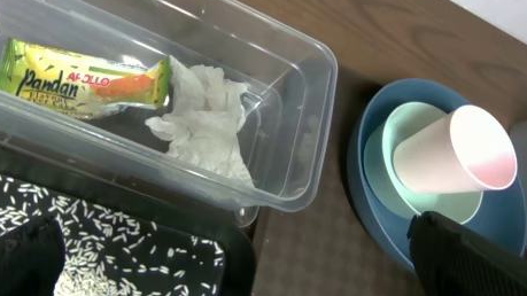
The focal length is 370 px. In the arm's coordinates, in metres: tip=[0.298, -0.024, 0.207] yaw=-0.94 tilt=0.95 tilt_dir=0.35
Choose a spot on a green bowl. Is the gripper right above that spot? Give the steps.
Green bowl: pixel (411, 117)
Spot straight below the gripper: (127, 258)
Offset right in the picture ≈ 0.251 m
Offset up in the picture ≈ 0.134 m
Picture right, in the arm's axes = (cos(yaw), sin(yaw)) = (cos(-0.94), sin(-0.94)) = (0.590, -0.808)
Picture up, in the arm's axes = (-sin(yaw), cos(yaw)) = (0.808, 0.590)
Move = offset right × picture right + offset up × picture up = 0.251 × (0.590, -0.808) + 0.134 × (0.808, 0.590) = (0.256, -0.124) m
Goal = tip + move = (0.298, -0.024) + (0.256, -0.124) = (0.554, -0.148) m
Distance to move = √(0.256² + (-0.124)²) = 0.284 m
Lined up (within 0.02 m)? 0.284 ≥ 0.02, so no
